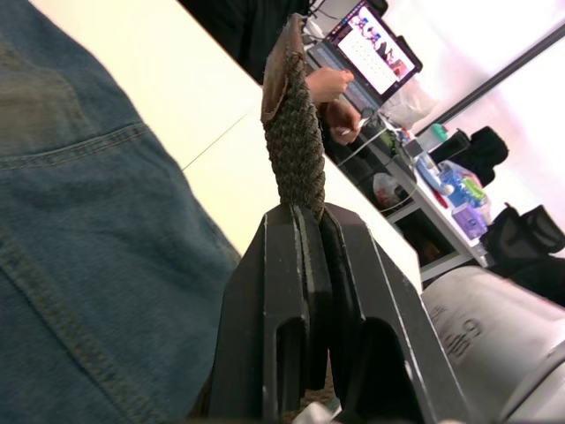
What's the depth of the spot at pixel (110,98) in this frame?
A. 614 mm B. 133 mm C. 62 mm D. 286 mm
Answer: D
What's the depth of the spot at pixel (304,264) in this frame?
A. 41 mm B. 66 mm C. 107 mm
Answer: B
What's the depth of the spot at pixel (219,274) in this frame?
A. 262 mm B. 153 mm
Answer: A
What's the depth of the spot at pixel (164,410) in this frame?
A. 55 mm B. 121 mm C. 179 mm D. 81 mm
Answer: C
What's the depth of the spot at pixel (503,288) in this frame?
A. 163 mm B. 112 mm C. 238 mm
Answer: A
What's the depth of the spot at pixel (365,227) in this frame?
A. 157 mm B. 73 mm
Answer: B
